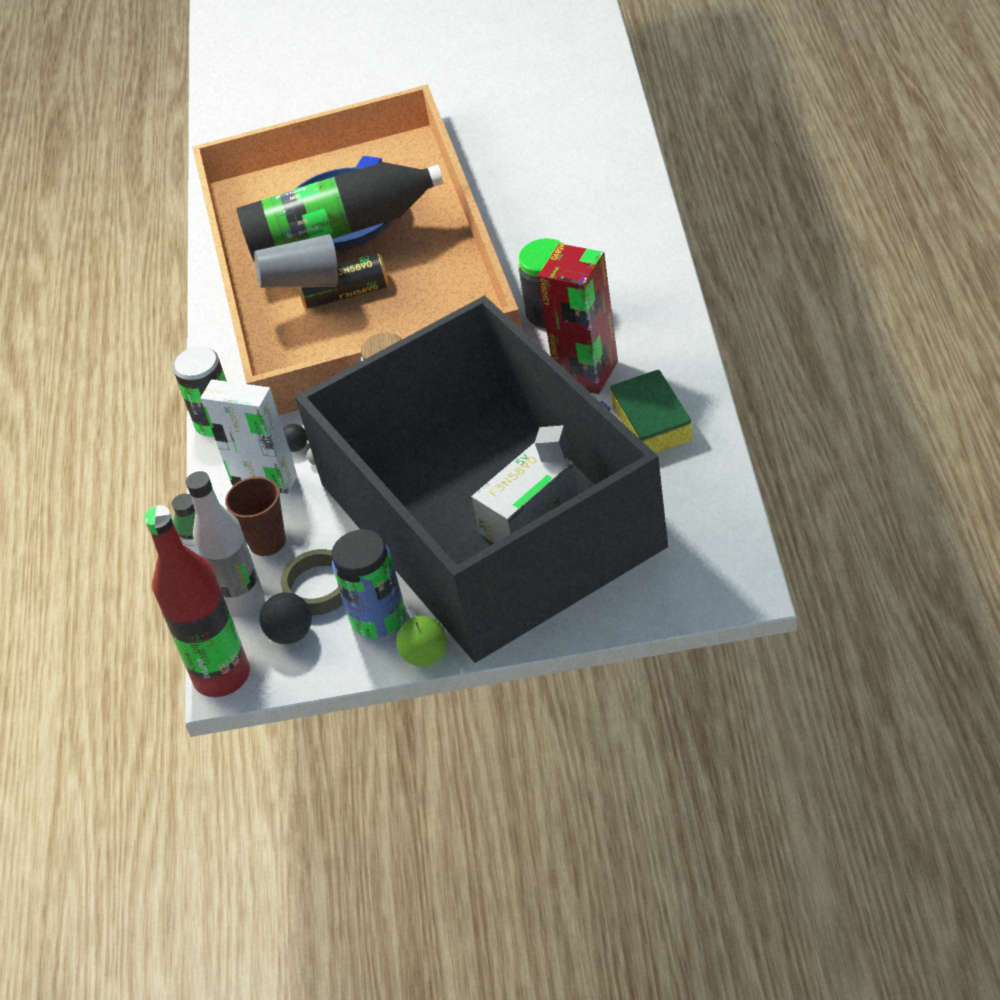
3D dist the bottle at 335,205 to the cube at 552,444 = 62 centimetres
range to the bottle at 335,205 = 279 centimetres
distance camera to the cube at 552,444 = 241 centimetres
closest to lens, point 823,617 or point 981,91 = Point 823,617
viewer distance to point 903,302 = 367 centimetres
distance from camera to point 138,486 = 361 centimetres
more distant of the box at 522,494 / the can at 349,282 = The can
